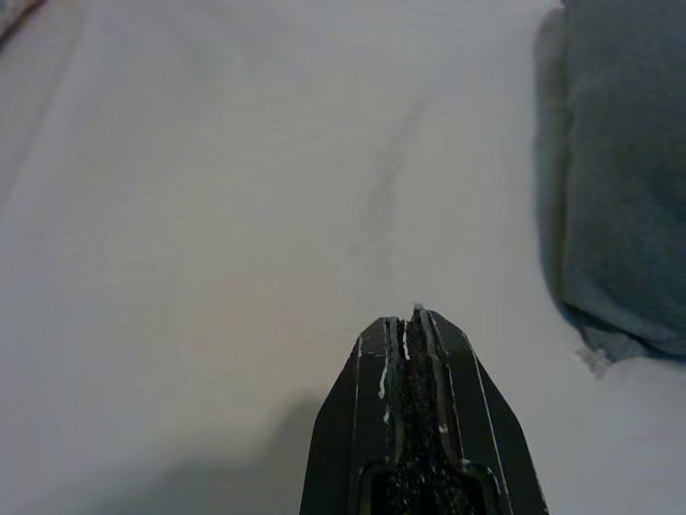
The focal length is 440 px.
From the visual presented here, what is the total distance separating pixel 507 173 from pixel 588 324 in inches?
4.75

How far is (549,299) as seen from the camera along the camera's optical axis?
0.247 meters

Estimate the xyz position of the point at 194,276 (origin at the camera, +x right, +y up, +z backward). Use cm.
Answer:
(-9.2, -0.9, -26.5)

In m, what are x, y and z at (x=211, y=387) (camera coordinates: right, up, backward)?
(-0.069, -0.065, -0.225)

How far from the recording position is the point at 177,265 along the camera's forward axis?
0.270m

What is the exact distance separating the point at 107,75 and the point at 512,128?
0.362 metres

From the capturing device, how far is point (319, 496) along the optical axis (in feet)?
0.208

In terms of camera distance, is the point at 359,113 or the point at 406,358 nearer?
the point at 406,358

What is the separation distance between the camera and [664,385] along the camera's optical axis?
0.219m

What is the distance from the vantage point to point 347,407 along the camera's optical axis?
2.98 inches

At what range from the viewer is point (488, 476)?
62mm

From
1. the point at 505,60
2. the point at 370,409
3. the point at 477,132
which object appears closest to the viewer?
the point at 370,409

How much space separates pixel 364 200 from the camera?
0.297 metres

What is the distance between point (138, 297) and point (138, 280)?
13mm

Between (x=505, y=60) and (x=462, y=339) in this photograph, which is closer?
(x=462, y=339)

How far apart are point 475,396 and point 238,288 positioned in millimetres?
204

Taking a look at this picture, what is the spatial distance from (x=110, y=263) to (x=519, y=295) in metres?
0.247

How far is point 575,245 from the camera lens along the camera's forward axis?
0.785 feet

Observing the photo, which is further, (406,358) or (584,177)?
(584,177)

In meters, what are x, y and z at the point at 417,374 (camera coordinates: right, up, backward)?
(0.013, -0.022, -0.083)

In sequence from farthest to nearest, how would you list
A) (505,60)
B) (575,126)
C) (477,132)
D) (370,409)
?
(505,60) > (477,132) > (575,126) > (370,409)

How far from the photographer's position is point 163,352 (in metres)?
0.236

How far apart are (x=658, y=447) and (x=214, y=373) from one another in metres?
0.217
